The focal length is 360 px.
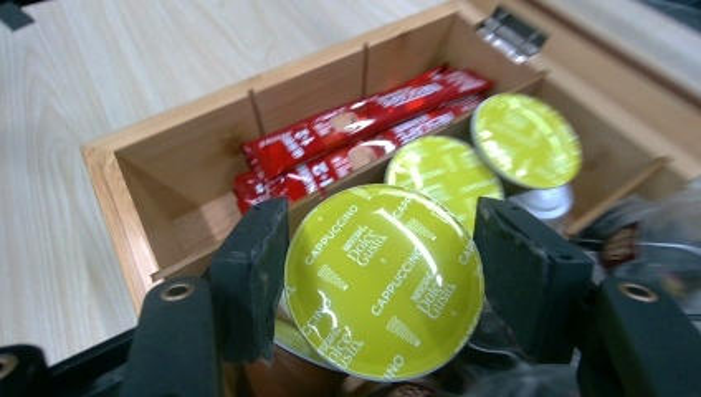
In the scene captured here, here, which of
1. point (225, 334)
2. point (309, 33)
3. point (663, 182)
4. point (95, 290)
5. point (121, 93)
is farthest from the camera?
point (309, 33)

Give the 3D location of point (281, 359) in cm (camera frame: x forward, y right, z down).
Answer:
(13.1, -2.5, 5.9)

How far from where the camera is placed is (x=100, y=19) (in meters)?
0.334

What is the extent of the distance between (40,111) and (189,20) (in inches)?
5.76

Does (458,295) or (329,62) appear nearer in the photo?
(458,295)

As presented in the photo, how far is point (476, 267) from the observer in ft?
0.268

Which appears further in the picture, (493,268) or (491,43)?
(491,43)

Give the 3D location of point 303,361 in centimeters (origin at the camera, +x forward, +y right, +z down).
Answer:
(13.1, -1.7, 6.0)

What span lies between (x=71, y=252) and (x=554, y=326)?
0.250 meters

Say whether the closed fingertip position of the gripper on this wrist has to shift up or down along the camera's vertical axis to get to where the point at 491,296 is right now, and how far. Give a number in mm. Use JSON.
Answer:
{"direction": "down", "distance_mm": 18}

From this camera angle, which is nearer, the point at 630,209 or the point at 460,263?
the point at 460,263

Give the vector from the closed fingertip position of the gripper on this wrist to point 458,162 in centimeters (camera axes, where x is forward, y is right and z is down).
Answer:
(4.8, 4.0, -2.2)

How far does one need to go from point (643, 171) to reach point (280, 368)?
0.185 metres

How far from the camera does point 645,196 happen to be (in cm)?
16.8

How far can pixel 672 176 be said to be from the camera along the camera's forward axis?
0.160m

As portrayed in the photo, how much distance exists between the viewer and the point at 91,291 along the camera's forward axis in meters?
0.200

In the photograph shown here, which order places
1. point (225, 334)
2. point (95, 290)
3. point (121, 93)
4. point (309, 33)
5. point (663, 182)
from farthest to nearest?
point (309, 33) → point (121, 93) → point (95, 290) → point (663, 182) → point (225, 334)

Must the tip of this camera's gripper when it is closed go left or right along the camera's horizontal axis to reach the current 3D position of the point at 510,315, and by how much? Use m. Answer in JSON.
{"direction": "right", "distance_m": 0.027}

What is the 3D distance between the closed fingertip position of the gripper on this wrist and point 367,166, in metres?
0.048

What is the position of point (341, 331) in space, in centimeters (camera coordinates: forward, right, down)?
(7.6, -0.2, 2.8)

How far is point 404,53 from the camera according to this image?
8.66 inches

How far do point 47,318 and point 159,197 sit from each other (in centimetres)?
8.9

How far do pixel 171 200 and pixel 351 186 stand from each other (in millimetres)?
110

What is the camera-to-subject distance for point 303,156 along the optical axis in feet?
0.583

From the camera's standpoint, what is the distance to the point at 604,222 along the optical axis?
0.177 metres

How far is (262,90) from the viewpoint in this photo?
18.1cm

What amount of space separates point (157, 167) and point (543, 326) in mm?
178
